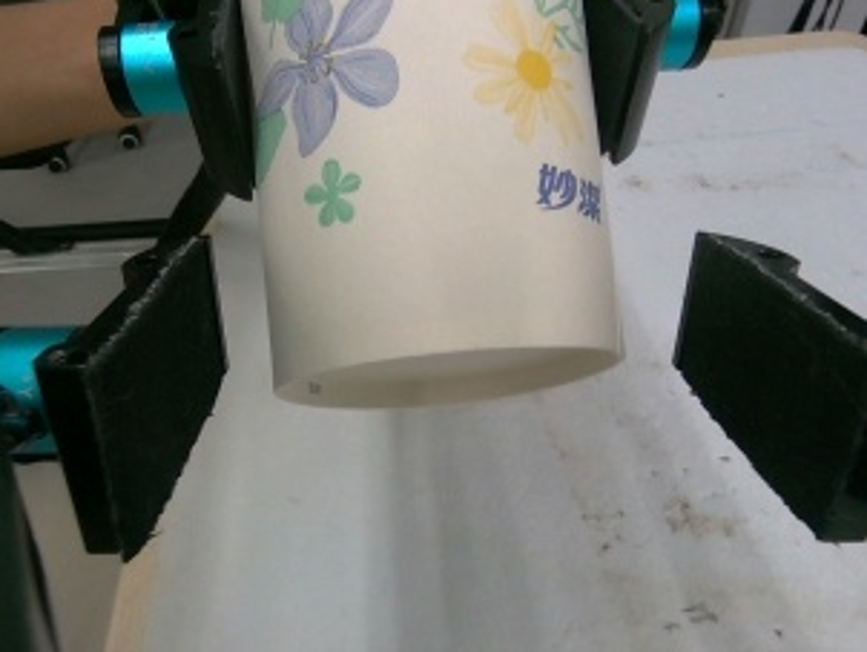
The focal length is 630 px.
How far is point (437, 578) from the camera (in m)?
0.193
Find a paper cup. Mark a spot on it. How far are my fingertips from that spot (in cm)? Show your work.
Where the fingertips would meet: pixel (450, 342), depth ≈ 11.2 cm
Paper cup: pixel (440, 303), depth ≈ 8.5 cm
Forward = object depth - fingertip depth = 8.5 - 11.2 = -2.7 cm
Right of the fingertips ≈ -0.4 cm
Down from the fingertips ≈ -0.7 cm
Distance = √(forward² + right² + down²) = √((-2.7)² + (-0.4)² + (-0.7)²) = 2.8 cm
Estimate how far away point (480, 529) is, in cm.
20.4
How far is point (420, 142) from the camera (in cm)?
8.7
